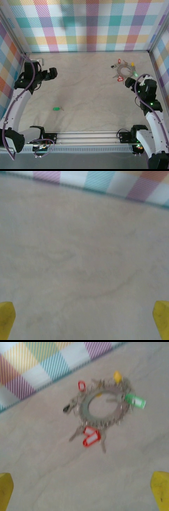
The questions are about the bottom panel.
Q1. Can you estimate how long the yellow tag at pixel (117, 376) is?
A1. 0.031 m

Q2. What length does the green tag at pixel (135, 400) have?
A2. 0.051 m

